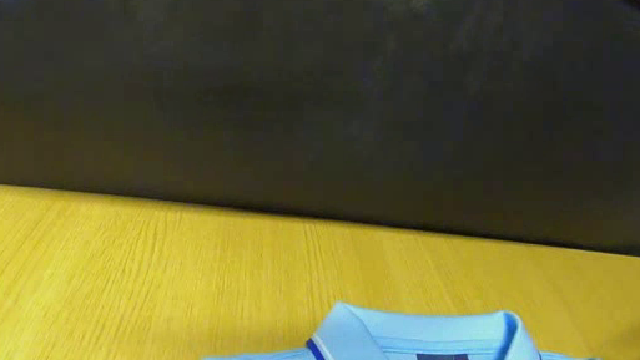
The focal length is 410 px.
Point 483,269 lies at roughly 12.0 inches from the camera.
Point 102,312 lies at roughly 7.5 inches from the camera.
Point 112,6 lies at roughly 7.1 inches from the camera.
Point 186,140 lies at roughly 9.6 inches from the camera.
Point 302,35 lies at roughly 8.3 inches from the camera.
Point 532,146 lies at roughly 11.1 inches from the camera.
